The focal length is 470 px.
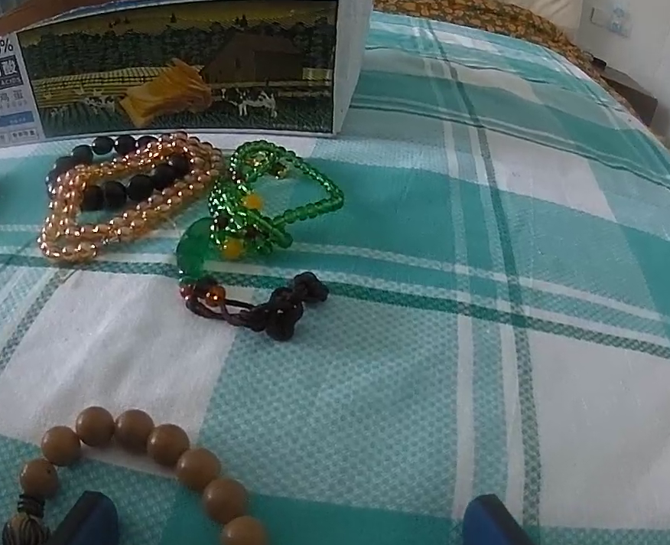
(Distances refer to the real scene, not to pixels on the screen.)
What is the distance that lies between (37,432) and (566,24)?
2564mm

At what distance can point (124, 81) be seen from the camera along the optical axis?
0.772 ft

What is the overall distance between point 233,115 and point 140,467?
0.201m

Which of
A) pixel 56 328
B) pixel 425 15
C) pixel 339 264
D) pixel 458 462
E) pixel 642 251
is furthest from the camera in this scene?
pixel 425 15

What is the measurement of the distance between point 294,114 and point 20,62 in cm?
17.2

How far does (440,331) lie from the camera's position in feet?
0.520

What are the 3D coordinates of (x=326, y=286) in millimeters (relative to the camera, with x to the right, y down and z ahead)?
(-3, 5, 170)

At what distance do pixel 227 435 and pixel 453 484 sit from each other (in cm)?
6.5

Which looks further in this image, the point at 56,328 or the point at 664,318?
the point at 664,318

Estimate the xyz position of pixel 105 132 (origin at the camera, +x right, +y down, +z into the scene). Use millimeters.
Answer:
(-137, -92, 259)

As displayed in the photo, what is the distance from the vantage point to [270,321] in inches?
5.72

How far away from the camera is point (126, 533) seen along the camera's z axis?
0.317 ft

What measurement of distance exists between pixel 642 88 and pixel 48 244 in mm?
2774

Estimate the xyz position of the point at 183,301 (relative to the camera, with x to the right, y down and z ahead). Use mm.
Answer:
(-53, 9, 159)

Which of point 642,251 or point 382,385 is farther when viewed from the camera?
point 642,251

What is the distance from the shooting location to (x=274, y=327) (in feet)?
0.477

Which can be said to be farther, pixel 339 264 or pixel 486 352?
pixel 339 264

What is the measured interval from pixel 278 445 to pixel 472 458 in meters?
0.056

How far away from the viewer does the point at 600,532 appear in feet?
0.348

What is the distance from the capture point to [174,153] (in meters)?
0.222

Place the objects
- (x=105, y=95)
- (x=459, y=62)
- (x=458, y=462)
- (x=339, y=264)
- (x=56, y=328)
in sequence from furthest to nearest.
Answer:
1. (x=459, y=62)
2. (x=105, y=95)
3. (x=339, y=264)
4. (x=56, y=328)
5. (x=458, y=462)

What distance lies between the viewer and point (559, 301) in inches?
6.98

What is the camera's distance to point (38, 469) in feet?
0.326
